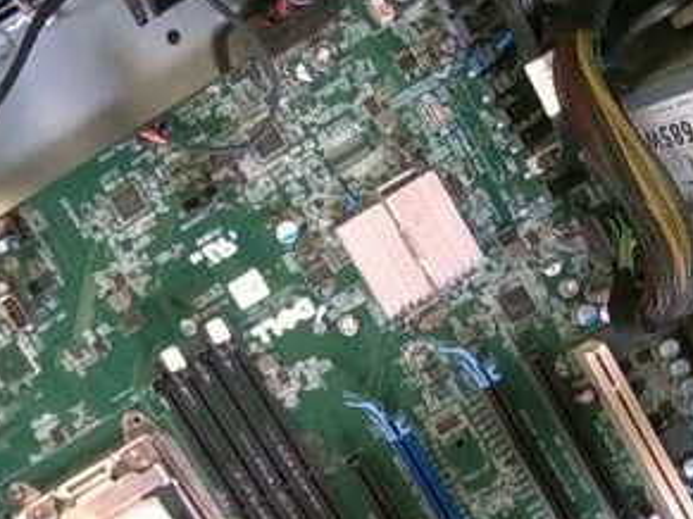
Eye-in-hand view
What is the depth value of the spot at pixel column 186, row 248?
36.6 cm.

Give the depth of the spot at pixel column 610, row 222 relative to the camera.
About 36.2 cm.

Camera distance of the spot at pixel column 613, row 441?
Roughly 38.1 cm from the viewpoint.

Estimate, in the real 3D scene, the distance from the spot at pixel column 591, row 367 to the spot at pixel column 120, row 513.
roughly 19.4 cm

